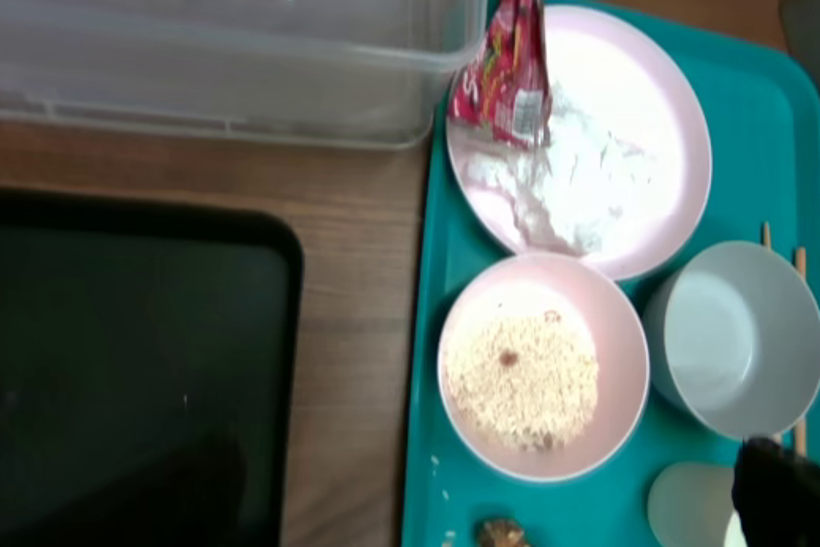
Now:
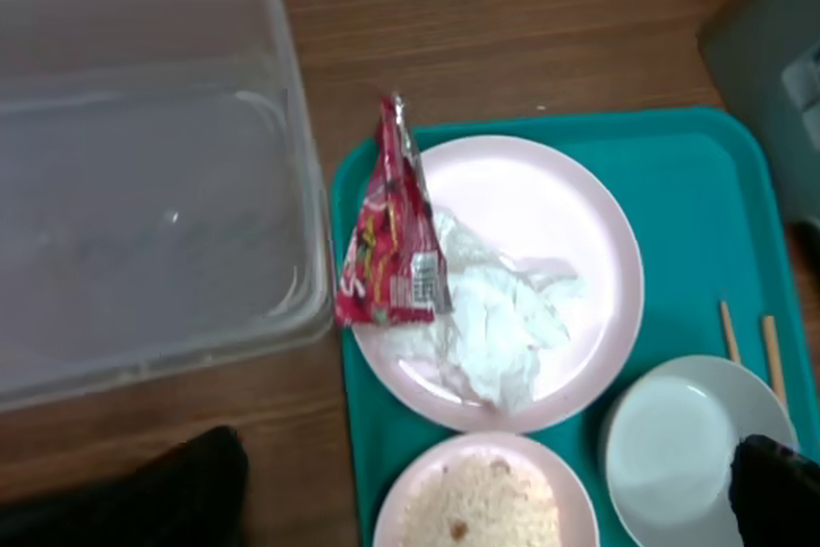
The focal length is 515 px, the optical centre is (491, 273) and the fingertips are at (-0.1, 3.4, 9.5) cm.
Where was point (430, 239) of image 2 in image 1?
[538, 80]
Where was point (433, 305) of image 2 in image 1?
[530, 138]
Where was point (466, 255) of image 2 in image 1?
[565, 106]
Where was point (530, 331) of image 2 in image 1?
[610, 188]
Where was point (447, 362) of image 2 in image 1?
[529, 198]
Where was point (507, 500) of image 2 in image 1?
[556, 343]
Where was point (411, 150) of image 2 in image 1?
out of view
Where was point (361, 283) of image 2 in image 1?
[477, 89]
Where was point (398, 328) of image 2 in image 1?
[495, 148]
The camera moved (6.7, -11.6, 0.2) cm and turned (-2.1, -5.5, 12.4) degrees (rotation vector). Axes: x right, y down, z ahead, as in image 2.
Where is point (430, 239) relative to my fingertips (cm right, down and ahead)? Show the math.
Match in image 1: (538, 80)
Lens distortion: small
Without the rotation = (538, 80) rotated by (2.1, 5.5, -12.4) degrees = (543, 45)
Parallax in y = 45 - 239 = -194 px
Pixels from centre = 45 - 273 = -228 px
Depth = (focal length × move down - pixels from centre × move ahead) / parallax = (515 × (-11.6) - (-228) × 0.2) / (-194) = (-5974 - (-45.6)) / (-194) = -5928.4 / (-194) = 30.6 cm
Right of the camera = (x - centre x) × depth / focal length = (430 - 491) × 30.6 / 515 = -3.6 cm
Down from the camera = (y - centre y) × depth / focal length = (239 - 273) × 30.6 / 515 = -2.0 cm
Offset = (right, down, depth) - fingertips = (-3.6, -2.0, 30.6) - (-0.1, 3.4, 9.5) = (-3.5, -5.4, 21.1) cm
Between the fingers? no
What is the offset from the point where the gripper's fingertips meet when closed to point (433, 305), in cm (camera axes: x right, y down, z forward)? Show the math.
Match in image 1: (530, 138)
Lens distortion: small
Without the rotation = (530, 138) rotated by (2.1, 5.5, -12.4) degrees = (548, 106)
Parallax in y = 106 - 305 = -199 px
Pixels from centre = 106 - 273 = -167 px
Depth = (focal length × move down - pixels from centre × move ahead) / parallax = (515 × (-11.6) - (-167) × 0.2) / (-199) = (-5974 - (-33.4)) / (-199) = -5940.6 / (-199) = 29.9 cm
Right of the camera = (x - centre x) × depth / focal length = (433 - 491) × 29.9 / 515 = -3.4 cm
Down from the camera = (y - centre y) × depth / focal length = (305 - 273) × 29.9 / 515 = 1.9 cm
Offset = (right, down, depth) - fingertips = (-3.4, 1.9, 29.9) - (-0.1, 3.4, 9.5) = (-3.3, -1.5, 20.4) cm
Between the fingers? no
